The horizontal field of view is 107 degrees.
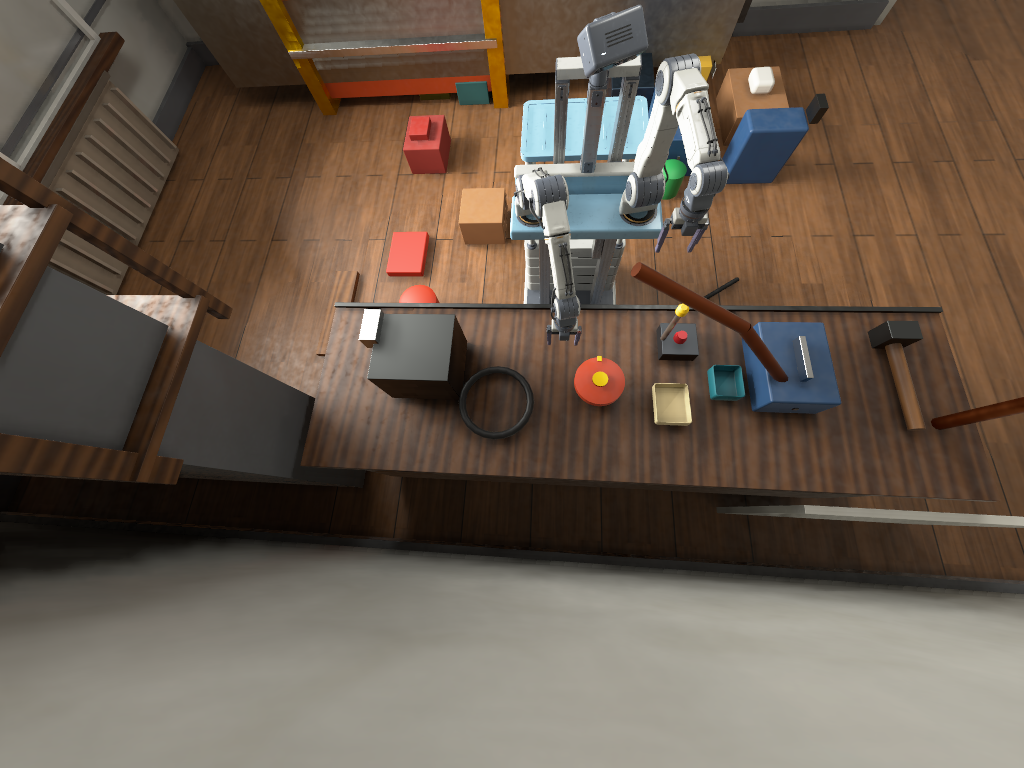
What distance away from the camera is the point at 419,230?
2.853m

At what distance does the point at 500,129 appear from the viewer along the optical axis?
3114 mm

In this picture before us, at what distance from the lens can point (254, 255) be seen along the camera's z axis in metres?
2.904

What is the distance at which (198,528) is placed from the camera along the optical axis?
2.098 m

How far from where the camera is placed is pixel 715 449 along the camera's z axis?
1.349m

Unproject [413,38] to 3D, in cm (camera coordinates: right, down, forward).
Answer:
(-72.2, -253.3, 278.9)

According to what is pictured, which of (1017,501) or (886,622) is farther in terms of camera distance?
(1017,501)

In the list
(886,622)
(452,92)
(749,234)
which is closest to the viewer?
(886,622)

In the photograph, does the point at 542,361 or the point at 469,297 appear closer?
the point at 542,361

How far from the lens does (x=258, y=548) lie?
1761 mm

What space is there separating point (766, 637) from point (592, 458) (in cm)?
66.5

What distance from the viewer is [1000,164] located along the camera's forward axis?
2629 millimetres

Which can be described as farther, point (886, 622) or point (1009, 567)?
point (1009, 567)

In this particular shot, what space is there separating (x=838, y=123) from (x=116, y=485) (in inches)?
220.81

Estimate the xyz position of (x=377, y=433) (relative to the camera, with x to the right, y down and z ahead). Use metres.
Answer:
(-0.519, 0.191, 1.468)

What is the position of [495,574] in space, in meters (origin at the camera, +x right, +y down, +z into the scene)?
(-0.062, 0.721, 1.440)

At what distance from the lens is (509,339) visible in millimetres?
1549

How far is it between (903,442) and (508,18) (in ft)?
10.997

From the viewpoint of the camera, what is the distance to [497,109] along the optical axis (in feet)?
10.464

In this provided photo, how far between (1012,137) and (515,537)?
441.3 centimetres

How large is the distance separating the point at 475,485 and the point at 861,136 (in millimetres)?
3731

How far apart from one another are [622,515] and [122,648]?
1.976 meters

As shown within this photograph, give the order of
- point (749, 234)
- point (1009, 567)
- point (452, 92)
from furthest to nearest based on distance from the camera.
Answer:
point (452, 92) > point (749, 234) > point (1009, 567)
